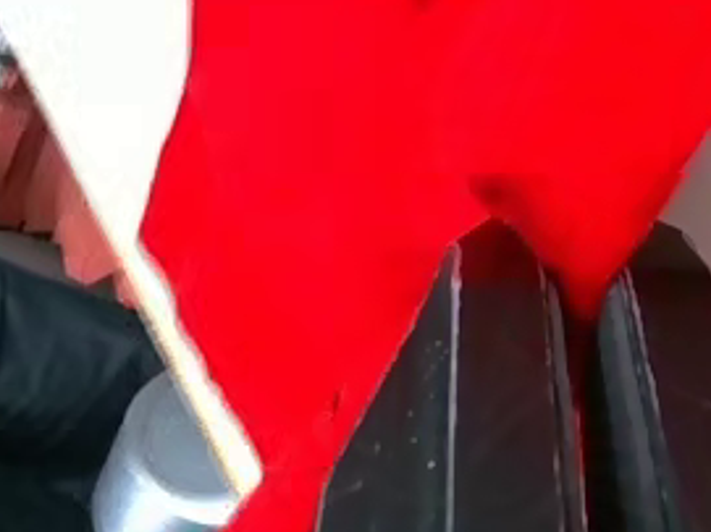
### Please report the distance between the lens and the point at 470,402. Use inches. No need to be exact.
3 inches.

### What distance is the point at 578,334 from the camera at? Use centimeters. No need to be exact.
8 centimeters.

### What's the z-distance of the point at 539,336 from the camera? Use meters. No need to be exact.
0.07 meters.

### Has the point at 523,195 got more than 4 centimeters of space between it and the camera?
Yes.

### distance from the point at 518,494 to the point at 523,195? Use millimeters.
28 millimeters.

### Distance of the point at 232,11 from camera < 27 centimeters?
Yes.

